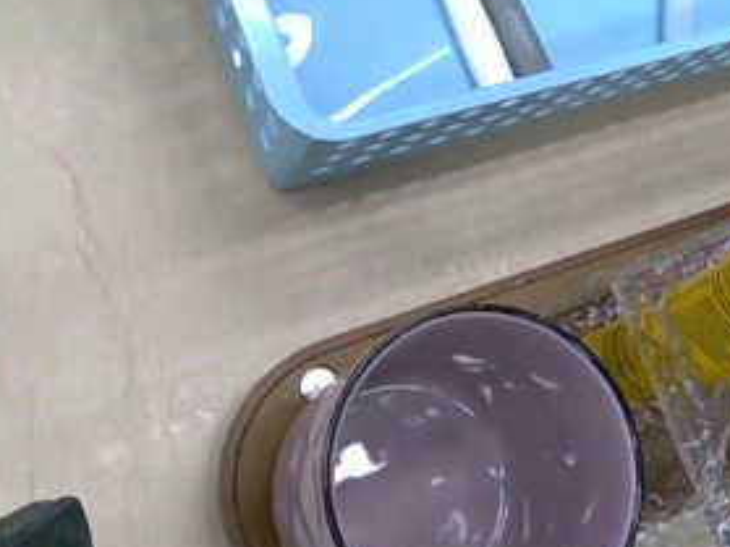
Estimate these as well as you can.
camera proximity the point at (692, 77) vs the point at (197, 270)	point at (197, 270)
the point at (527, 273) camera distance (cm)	39.4
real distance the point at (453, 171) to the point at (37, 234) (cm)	15.0
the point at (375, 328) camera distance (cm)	37.8
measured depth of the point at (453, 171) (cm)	42.9
